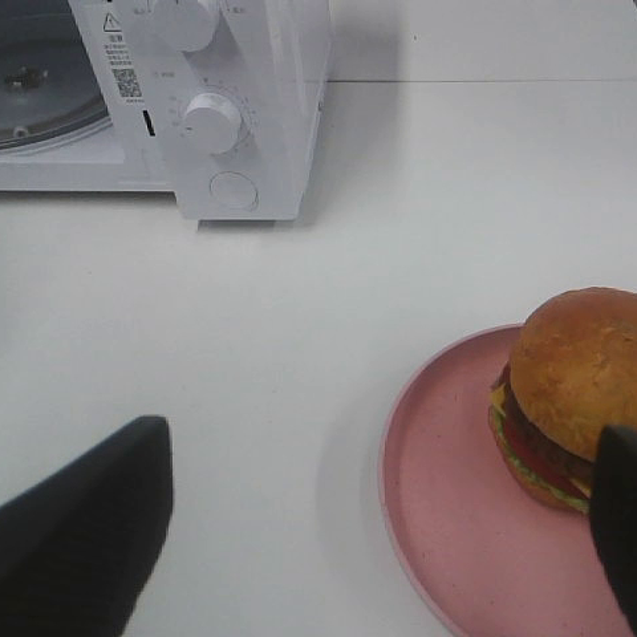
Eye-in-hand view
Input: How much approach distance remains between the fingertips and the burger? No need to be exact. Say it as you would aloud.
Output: seventeen centimetres
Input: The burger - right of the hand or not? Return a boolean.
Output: true
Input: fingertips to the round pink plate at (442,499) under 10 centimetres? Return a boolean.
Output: false
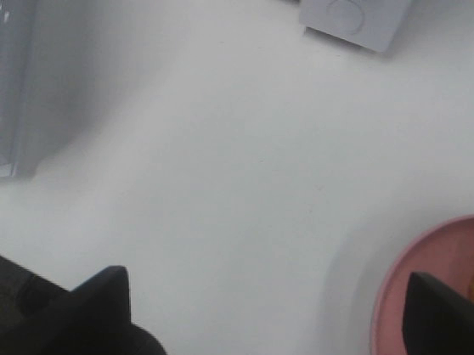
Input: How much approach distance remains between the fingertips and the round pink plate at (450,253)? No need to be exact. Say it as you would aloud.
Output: eighteen centimetres
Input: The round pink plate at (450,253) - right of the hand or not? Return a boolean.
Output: true
